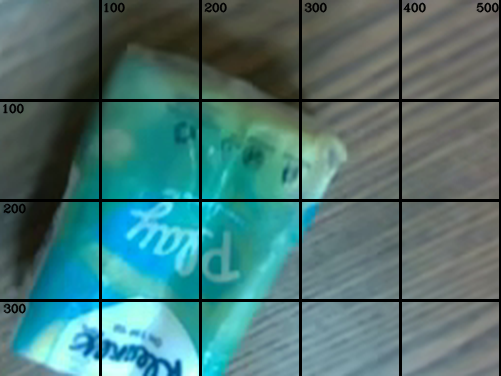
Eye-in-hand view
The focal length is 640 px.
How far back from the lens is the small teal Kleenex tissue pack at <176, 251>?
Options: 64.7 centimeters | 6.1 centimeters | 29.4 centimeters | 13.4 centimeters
13.4 centimeters
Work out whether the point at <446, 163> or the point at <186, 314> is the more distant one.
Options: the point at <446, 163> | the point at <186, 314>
the point at <446, 163>
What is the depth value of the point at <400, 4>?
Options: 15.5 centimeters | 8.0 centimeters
15.5 centimeters
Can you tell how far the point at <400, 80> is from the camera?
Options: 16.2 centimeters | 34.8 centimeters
16.2 centimeters
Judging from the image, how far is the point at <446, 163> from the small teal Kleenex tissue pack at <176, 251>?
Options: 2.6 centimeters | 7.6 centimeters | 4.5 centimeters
7.6 centimeters
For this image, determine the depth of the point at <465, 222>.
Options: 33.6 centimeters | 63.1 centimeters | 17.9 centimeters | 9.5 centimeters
17.9 centimeters
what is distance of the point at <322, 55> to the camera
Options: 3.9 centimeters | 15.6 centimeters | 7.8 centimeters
15.6 centimeters
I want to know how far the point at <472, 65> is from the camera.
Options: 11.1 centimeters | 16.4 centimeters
16.4 centimeters
